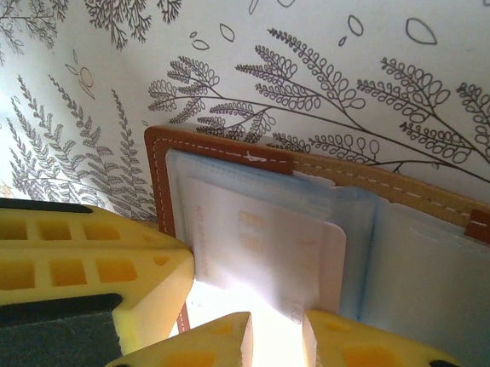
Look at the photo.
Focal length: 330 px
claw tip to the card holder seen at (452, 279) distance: 4.7 cm
